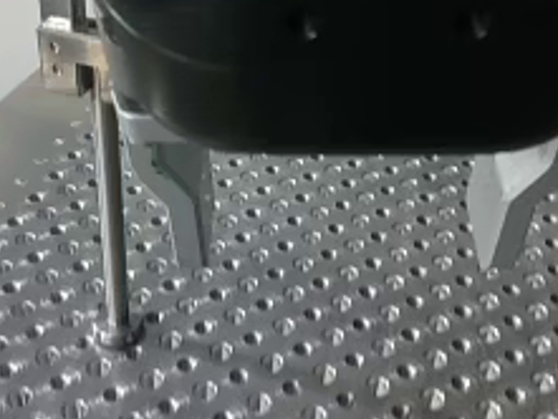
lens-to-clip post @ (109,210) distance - 0.261 metres.
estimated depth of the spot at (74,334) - 0.294 metres.
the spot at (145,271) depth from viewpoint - 0.327 metres.
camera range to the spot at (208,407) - 0.270 metres.
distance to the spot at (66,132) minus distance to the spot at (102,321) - 0.121 metres.
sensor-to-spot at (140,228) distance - 0.351 metres.
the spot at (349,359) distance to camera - 0.296 metres.
